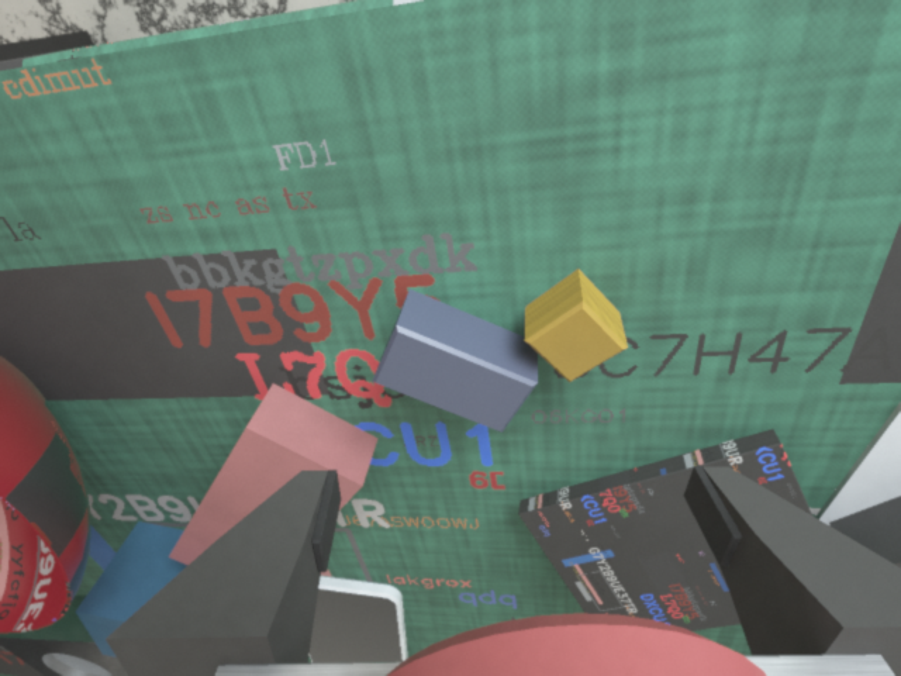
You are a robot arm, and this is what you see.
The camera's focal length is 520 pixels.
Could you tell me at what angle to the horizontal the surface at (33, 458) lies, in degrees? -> 66
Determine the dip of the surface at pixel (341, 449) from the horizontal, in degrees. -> 90
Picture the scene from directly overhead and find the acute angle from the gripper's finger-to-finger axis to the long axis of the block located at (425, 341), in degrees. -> 22
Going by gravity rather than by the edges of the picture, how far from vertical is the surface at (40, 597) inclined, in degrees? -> 21
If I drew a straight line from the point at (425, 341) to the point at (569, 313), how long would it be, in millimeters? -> 46
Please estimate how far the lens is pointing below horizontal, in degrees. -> 53
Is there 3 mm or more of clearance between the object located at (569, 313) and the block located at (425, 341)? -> yes
